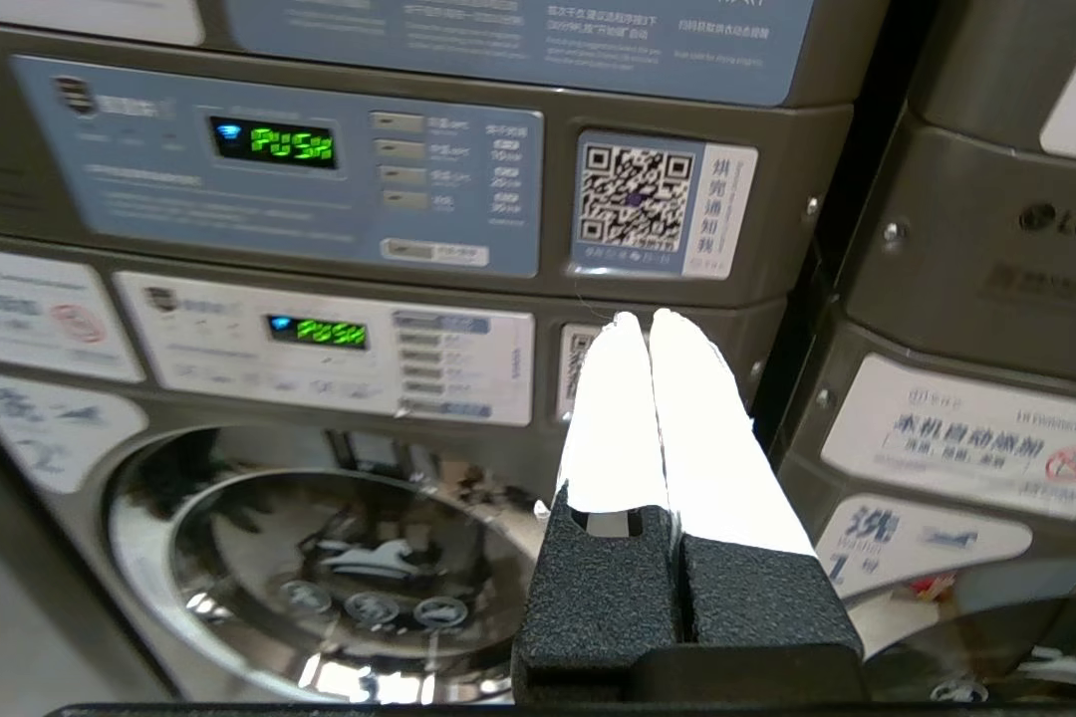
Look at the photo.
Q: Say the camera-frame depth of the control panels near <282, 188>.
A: Estimated at 38.7 centimeters.
